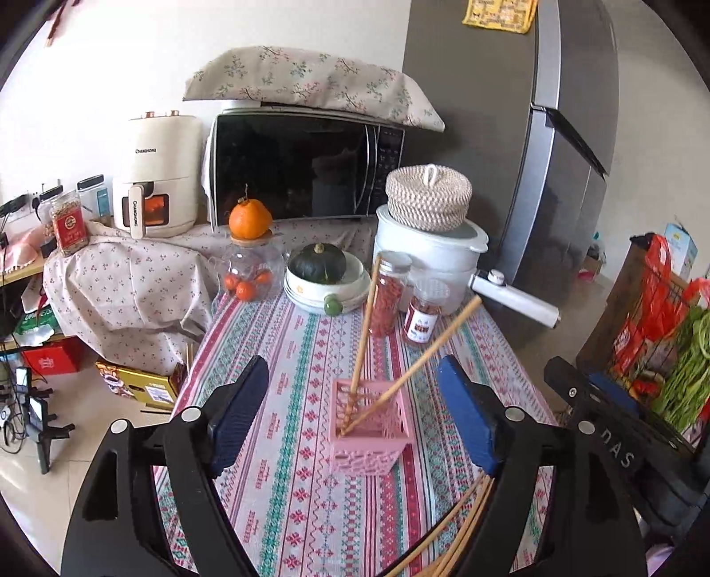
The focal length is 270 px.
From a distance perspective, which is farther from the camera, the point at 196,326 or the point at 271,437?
the point at 196,326

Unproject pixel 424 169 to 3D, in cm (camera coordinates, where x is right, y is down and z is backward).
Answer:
(13.5, -23.2, -47.9)

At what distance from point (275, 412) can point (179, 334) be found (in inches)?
17.61

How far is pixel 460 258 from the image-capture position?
18.31 inches

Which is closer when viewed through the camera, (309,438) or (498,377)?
(309,438)

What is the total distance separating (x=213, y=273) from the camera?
0.567m

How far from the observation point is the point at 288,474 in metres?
0.255

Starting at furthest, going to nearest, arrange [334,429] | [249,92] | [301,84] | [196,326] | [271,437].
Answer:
[196,326], [301,84], [249,92], [271,437], [334,429]

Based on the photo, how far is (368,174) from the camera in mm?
618

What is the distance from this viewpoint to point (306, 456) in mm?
280

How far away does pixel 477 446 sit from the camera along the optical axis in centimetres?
7.3

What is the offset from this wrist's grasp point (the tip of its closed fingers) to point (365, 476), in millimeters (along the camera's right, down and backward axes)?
(13, 183, -135)

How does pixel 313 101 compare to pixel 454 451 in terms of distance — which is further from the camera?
pixel 313 101

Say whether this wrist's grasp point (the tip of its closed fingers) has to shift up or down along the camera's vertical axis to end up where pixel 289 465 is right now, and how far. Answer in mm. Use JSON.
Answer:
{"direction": "down", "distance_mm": 170}

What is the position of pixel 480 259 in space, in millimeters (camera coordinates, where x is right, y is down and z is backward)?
(338, -82, -678)

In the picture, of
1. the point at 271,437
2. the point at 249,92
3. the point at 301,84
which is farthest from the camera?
the point at 301,84

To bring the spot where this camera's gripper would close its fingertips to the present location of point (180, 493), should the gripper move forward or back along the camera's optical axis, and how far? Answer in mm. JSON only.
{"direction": "back", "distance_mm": 88}

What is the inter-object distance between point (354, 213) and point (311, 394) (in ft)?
1.515

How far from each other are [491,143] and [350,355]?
0.612 meters

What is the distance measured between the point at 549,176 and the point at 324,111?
525mm

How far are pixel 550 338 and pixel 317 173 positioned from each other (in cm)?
123.7

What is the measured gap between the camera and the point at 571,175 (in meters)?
0.533

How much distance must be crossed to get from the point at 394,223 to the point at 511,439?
44.7 centimetres

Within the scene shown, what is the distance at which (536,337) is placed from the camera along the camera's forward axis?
1052mm

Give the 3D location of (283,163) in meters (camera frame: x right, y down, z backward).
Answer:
(-0.150, -0.268, -0.521)

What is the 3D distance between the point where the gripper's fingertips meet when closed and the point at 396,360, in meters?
0.332

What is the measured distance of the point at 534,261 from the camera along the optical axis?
618 mm
